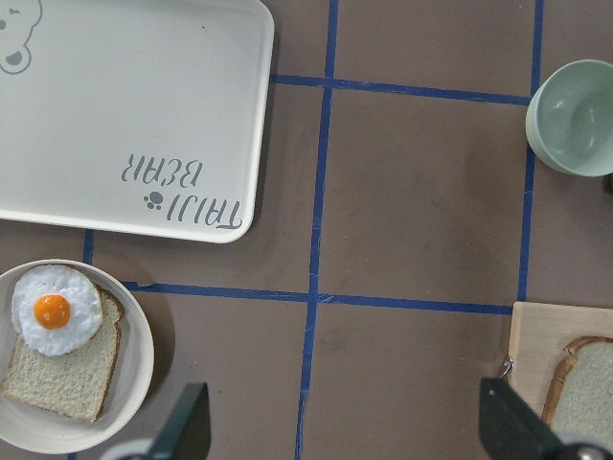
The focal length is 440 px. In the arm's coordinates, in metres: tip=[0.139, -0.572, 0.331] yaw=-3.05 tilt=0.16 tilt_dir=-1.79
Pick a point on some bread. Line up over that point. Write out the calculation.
Bread: at (578, 407)
Going straight down, the gripper lands at: (306, 301)
Offset right in the image: about 0.293 m
Offset up in the image: about -0.119 m
Image right, in the arm's axes = (cos(yaw), sin(yaw)) = (cos(-3.05), sin(-3.05)) = (-0.996, -0.091)
Image up, in the arm's axes = (-sin(yaw), cos(yaw)) = (0.091, -0.996)
Move = offset right * image right + offset up * image up = 0.293 * (-0.996, -0.091) + (-0.119) * (0.091, -0.996) = (-0.303, 0.092) m
Target = tip + move = (0.139, -0.572) + (-0.303, 0.092) = (-0.164, -0.480) m
Distance to move = sqrt((-0.303)^2 + 0.092^2) = 0.317 m
Lined up before moving (within 0.02 m)? 0.317 >= 0.02, so no
